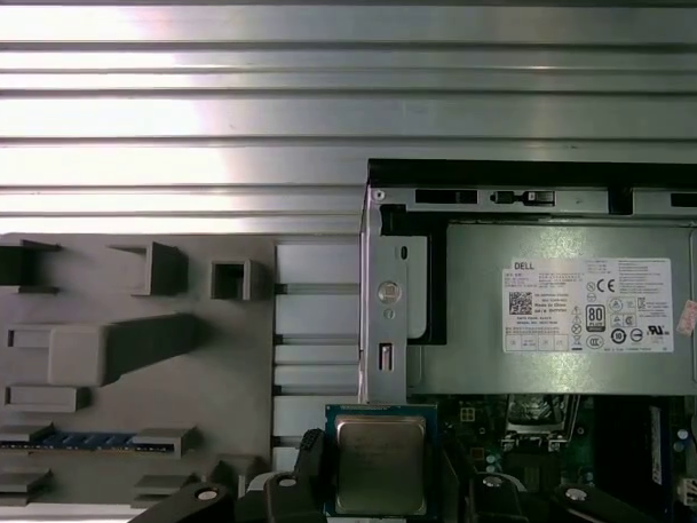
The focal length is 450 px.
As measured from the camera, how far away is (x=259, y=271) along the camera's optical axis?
339mm

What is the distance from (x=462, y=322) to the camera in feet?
0.656

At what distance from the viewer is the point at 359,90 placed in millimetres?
371

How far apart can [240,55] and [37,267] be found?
236 millimetres

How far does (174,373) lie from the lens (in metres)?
0.350

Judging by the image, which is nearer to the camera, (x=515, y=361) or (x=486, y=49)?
(x=515, y=361)

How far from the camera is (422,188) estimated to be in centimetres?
19.4

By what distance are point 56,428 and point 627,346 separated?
392mm

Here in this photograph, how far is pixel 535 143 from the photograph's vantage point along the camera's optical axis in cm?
36.7

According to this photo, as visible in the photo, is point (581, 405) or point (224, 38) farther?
point (224, 38)

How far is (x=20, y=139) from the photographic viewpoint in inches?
14.68

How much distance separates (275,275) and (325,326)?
5.7 centimetres

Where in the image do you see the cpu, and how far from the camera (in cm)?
(380, 464), 14.6 cm

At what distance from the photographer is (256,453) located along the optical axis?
0.345 meters

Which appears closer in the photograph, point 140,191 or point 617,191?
point 617,191

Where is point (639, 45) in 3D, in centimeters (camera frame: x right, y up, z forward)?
(24.2, 18.0, 37.2)

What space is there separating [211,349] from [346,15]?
293 mm

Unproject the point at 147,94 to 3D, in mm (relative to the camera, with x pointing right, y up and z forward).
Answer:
(-165, 137, 373)
